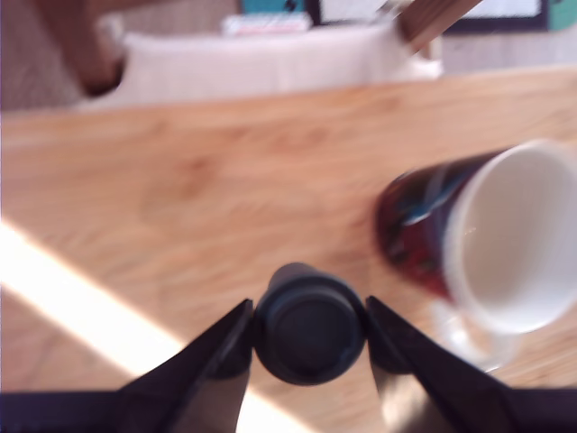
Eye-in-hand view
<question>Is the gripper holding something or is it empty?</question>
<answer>The gripper is holding a dark, round-ended object between its fingers.</answer>
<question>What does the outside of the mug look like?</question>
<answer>Dark blue and red, glossy</answer>
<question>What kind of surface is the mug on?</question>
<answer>A light brown wooden tabletop</answer>
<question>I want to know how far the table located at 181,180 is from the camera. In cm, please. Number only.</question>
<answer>20.8</answer>
